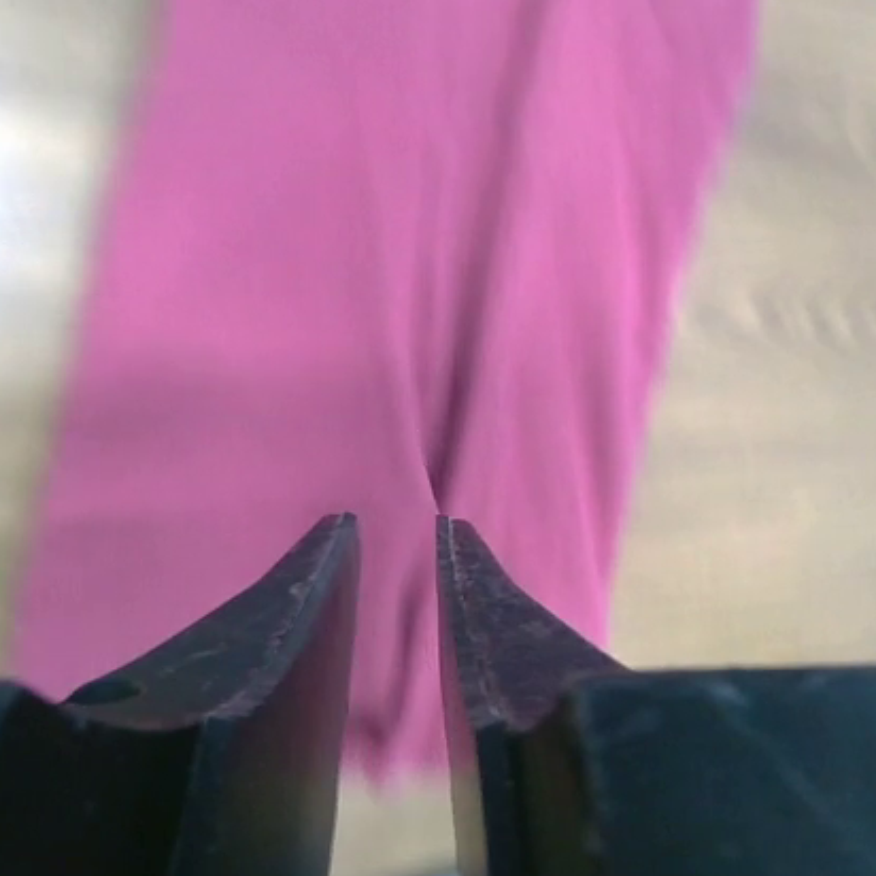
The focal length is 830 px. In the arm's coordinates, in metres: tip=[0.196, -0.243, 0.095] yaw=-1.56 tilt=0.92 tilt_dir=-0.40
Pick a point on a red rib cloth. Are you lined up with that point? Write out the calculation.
Red rib cloth: at (415, 166)
Spot straight below the gripper: (260, 483)
Error right in the picture ≈ 0.044 m
Error up in the picture ≈ 0.087 m
Picture right, in the arm's axes = (cos(yaw), sin(yaw)) = (cos(-1.56), sin(-1.56)) = (0.011, -1.000)
Picture up, in the arm's axes = (-sin(yaw), cos(yaw)) = (1.000, 0.011)
Move = error right × picture right + error up × picture up = 0.044 × (0.011, -1.000) + 0.087 × (1.000, 0.011) = (0.087, -0.043) m
New position = tip + move = (0.196, -0.243) + (0.087, -0.043) = (0.283, -0.286) m
Distance to move = √(0.087² + (-0.043)²) = 0.097 m
Lined up (within 0.02 m)? 0.097 ≥ 0.02, so no
